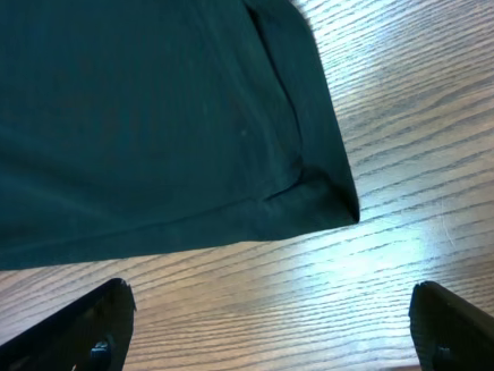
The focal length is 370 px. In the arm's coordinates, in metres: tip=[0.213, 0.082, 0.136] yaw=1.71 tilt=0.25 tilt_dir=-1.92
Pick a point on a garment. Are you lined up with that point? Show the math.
Garment: pixel (127, 132)
Spot straight below the gripper: (323, 151)
Error right in the image: about -0.140 m
Error up in the image: about 0.004 m
Image right, in the arm's axes = (cos(yaw), sin(yaw)) = (cos(1.71), sin(1.71)) = (-0.139, 0.990)
Image up, in the arm's axes = (-sin(yaw), cos(yaw)) = (-0.990, -0.139)
Move = error right * image right + error up * image up = -0.140 * (-0.139, 0.990) + 0.004 * (-0.990, -0.139) = (0.016, -0.139) m
New position = tip + move = (0.213, 0.082) + (0.016, -0.139) = (0.229, -0.057) m
Distance to move = sqrt(0.016^2 + (-0.139)^2) = 0.140 m
Lined up (within 0.02 m)? 0.140 >= 0.02, so no
